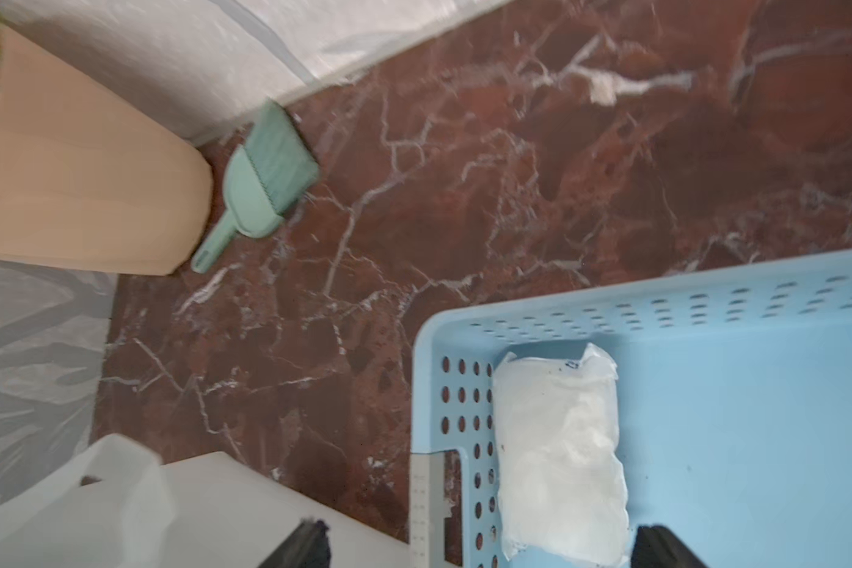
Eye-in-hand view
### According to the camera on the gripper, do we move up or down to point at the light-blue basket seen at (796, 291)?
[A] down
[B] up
B

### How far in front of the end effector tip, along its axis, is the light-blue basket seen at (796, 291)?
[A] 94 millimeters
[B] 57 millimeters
A

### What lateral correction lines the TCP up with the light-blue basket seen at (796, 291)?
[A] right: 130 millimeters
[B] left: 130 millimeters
A

